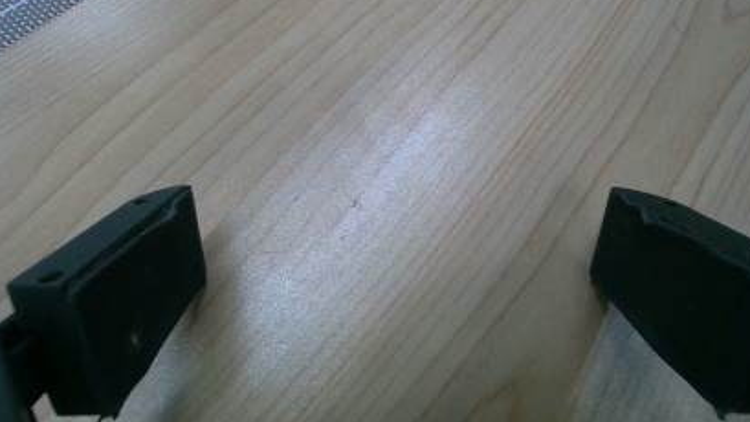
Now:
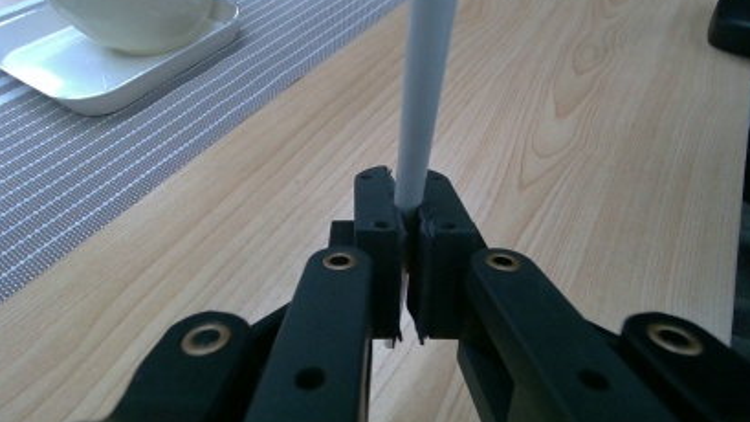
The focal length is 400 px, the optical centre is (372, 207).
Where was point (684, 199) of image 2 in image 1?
out of view
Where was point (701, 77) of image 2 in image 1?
out of view
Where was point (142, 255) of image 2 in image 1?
[117, 66]
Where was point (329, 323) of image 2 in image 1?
on the gripper
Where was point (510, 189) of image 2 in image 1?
[710, 20]
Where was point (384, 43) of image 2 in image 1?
out of view
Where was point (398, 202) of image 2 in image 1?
moved
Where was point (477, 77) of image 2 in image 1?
out of view
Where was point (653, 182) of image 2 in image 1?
out of view
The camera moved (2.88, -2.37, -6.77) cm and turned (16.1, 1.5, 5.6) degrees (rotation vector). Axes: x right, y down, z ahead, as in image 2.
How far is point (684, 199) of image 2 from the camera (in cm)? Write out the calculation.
In image 1: out of view, so can't triangulate
Estimated depth ~ 21.0 cm
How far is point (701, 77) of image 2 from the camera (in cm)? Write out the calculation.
In image 1: out of view, so can't triangulate
Estimated depth ~ 27.8 cm
